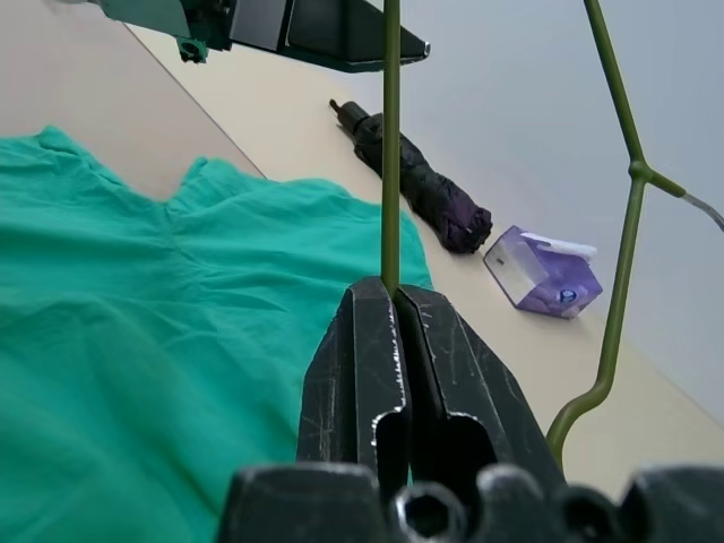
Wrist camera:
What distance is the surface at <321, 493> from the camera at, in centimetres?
About 4 cm
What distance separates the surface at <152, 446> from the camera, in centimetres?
About 20 cm
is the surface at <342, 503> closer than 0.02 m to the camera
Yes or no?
No
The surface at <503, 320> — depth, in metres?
About 0.51 m
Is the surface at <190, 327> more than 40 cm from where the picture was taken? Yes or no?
No
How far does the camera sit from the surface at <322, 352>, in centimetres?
About 7 cm
